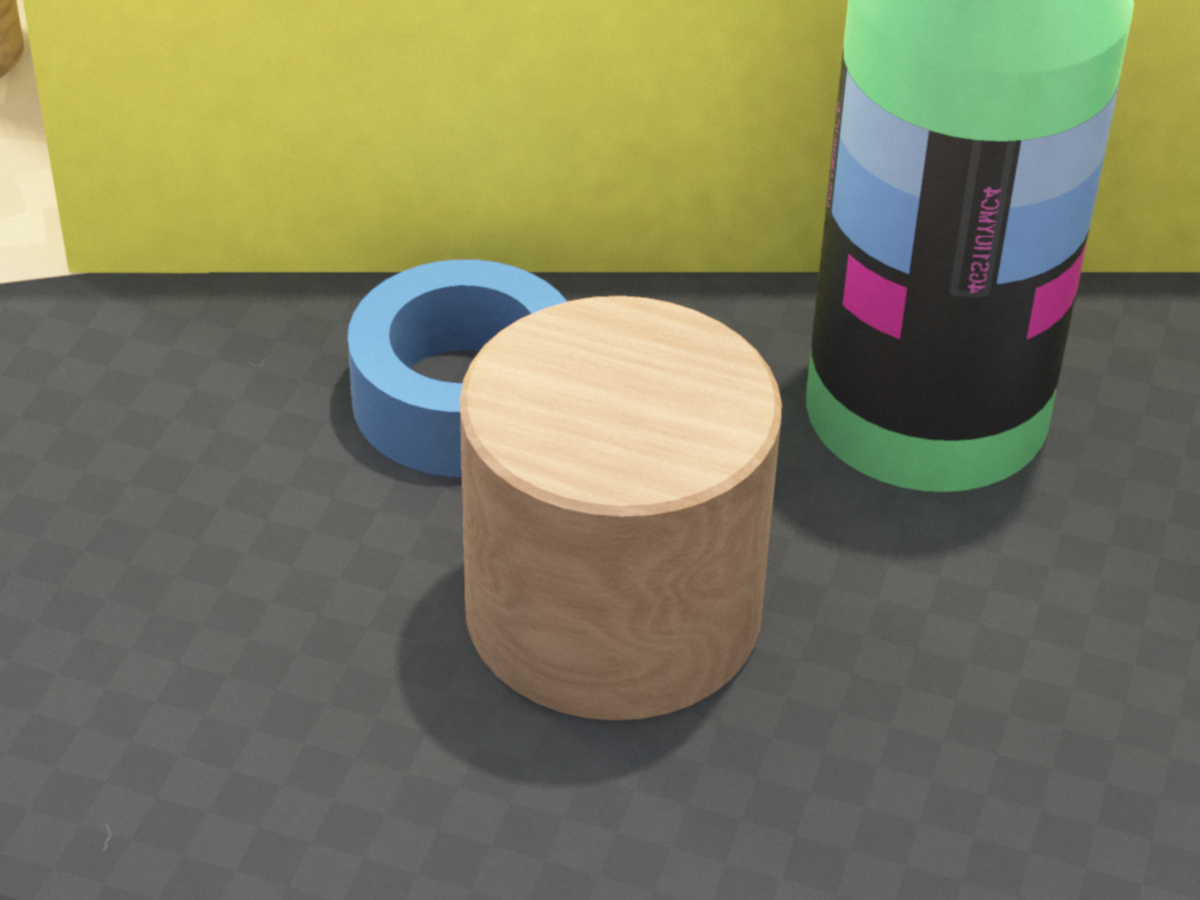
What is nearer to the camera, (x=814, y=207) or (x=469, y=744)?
(x=469, y=744)

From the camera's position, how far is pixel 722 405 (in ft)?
1.489

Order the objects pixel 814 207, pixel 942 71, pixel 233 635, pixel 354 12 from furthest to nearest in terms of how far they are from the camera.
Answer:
pixel 814 207 > pixel 354 12 > pixel 233 635 > pixel 942 71

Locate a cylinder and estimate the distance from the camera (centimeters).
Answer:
[617,504], 43.5 centimeters

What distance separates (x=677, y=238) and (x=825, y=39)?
0.205ft

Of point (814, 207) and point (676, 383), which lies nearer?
point (676, 383)

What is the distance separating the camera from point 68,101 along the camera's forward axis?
1.755 ft

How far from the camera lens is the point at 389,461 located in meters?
0.526

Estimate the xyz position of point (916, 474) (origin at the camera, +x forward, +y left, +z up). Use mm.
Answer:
(520, -67, -5)

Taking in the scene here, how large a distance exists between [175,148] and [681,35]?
11.5 centimetres

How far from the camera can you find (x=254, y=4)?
519 millimetres

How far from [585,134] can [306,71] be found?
63 millimetres

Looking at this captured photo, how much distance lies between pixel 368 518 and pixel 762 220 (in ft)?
0.392

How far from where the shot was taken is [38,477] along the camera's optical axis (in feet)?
1.706

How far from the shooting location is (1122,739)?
475 millimetres

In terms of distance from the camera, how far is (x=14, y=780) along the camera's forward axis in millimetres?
462

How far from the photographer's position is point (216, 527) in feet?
1.675

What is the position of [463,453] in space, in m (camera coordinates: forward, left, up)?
(0.457, 0.025, -0.001)
